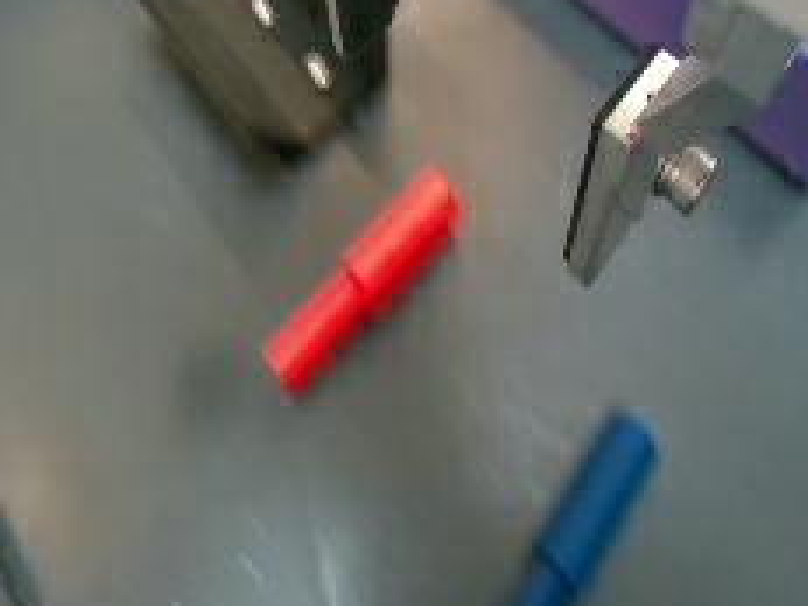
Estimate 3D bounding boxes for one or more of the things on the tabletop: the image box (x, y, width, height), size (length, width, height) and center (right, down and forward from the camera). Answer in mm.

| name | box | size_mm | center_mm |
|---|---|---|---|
| red cylindrical peg | [262, 168, 196, 228] | [98, 24, 21] | [-16, -14, 248] |

